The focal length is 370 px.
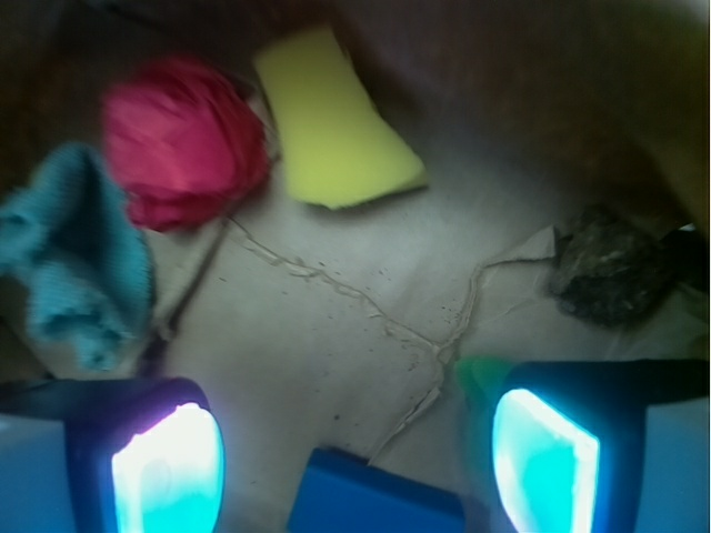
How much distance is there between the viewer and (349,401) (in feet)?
0.50

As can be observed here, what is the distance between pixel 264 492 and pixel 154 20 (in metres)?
0.21

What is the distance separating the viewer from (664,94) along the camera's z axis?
67 millimetres

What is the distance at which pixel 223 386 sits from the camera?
15.5cm

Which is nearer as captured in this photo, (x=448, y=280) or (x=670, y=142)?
(x=670, y=142)

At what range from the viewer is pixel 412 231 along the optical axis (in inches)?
5.79

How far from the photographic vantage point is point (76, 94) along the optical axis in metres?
0.16

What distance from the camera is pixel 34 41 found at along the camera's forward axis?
0.445ft

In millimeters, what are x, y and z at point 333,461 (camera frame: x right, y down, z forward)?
(-2, 76, 145)

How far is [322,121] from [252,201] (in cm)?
5.3

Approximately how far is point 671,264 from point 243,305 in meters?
0.15

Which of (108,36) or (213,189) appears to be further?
(108,36)

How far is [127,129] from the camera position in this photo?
10.9 cm

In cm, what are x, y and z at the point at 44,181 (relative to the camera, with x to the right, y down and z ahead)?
(-10.1, -3.1, 12.0)

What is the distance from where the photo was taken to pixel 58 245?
0.12 m

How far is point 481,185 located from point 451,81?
4.1 cm

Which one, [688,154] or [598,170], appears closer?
[688,154]

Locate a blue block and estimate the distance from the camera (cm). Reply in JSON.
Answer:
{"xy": [378, 506], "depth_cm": 13.0}
